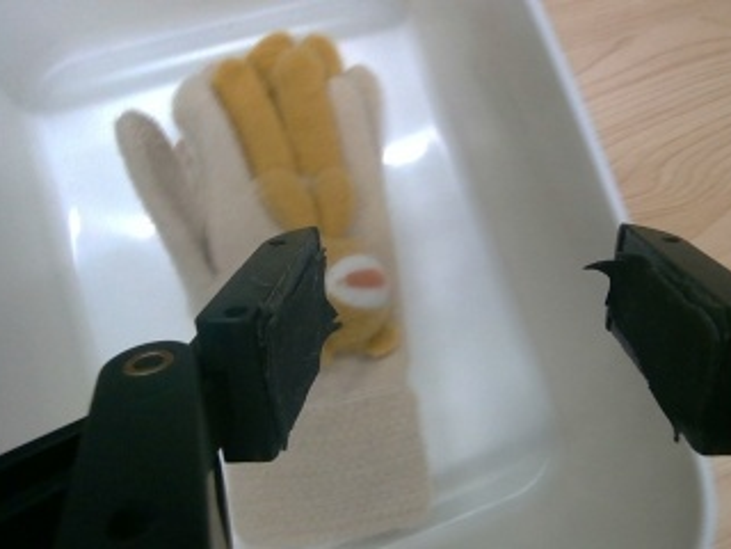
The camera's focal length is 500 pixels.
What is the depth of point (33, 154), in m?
0.219
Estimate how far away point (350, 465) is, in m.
0.201
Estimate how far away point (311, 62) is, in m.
0.198
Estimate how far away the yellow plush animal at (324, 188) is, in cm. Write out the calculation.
True size ≈ 13.7 cm
Opposite edges: (263, 42), (393, 349)
Apparent size = √((393 − 263)² + (349 − 42)²) = 333 px
Distance from the camera = focal length × true size / apparent size = 500 × 13.7 / 333 = 20.6 cm
